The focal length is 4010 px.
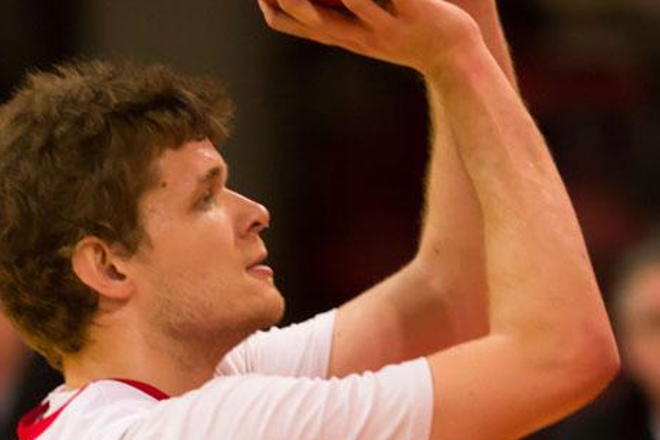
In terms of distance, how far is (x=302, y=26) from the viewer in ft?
19.5

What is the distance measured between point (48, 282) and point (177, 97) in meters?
0.35

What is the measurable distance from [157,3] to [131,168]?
1370cm

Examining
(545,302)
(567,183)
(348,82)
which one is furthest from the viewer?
(348,82)

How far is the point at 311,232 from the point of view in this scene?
64.8 feet

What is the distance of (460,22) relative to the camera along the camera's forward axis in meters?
5.79

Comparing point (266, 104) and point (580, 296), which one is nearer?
point (580, 296)

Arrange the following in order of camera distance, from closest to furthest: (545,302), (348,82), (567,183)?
(545,302) < (567,183) < (348,82)

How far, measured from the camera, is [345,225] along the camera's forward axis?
19.6m

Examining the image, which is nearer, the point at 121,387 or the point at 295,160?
the point at 121,387

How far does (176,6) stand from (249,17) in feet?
1.33

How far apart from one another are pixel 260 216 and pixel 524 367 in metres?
0.73

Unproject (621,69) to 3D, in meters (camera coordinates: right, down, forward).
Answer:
(1.43, -0.73, 19.63)

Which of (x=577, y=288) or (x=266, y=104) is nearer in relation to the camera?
(x=577, y=288)

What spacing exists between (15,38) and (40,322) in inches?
521

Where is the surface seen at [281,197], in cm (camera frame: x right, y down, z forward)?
(-24, -11, 1975)

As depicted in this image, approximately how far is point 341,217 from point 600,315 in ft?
46.2

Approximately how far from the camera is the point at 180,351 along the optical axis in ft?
20.1

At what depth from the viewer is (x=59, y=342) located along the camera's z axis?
20.6 feet

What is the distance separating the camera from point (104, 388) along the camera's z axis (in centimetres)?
606

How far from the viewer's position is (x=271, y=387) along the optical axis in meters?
5.72

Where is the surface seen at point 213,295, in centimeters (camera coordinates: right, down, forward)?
(-17, 11, 599)

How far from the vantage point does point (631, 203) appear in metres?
17.5
